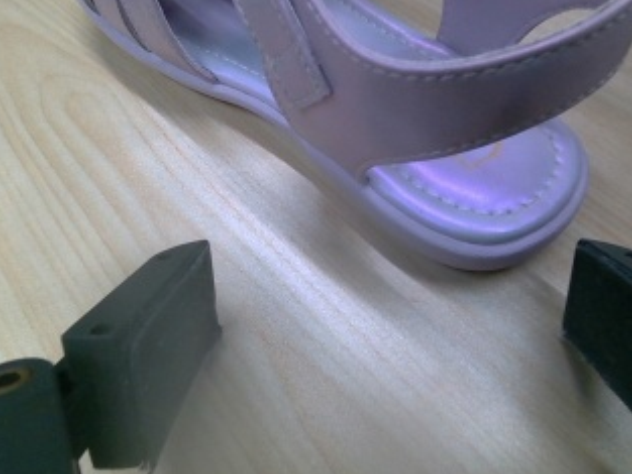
**Report the depth value at pixel <588, 140>. (Unit: centimetres) Spell it out.**
Twelve centimetres.

**Judging by depth only, is pixel <455, 160> nearer to the viewer than pixel <584, 120>?**
Yes.

**How far does the camera sit from pixel <301, 259> (centimetres)? Spell it out.**
Eleven centimetres.

